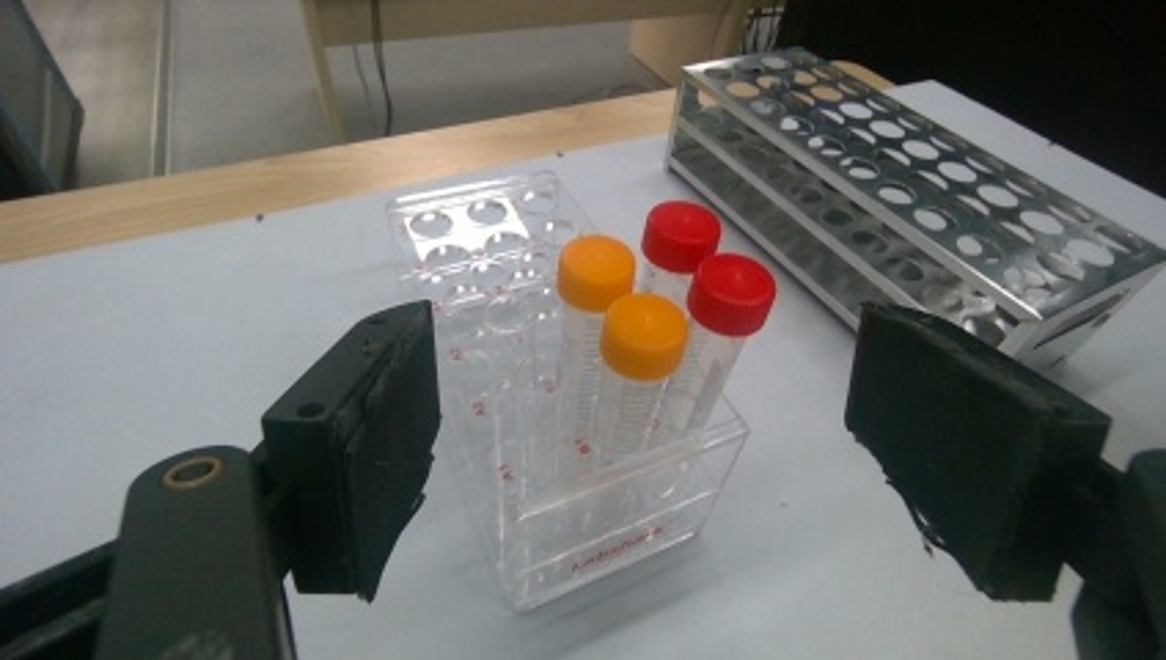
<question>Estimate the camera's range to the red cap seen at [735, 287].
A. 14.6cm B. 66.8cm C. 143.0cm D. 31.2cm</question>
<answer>A</answer>
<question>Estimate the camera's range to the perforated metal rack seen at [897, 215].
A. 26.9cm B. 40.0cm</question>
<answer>A</answer>
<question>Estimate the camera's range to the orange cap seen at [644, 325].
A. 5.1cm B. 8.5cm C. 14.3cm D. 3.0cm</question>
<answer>C</answer>
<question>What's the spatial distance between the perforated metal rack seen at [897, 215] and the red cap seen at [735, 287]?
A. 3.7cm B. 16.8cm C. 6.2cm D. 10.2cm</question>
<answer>B</answer>
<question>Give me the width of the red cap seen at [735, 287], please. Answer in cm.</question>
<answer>1.9cm</answer>
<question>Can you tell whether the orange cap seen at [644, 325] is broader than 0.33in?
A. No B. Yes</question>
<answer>B</answer>
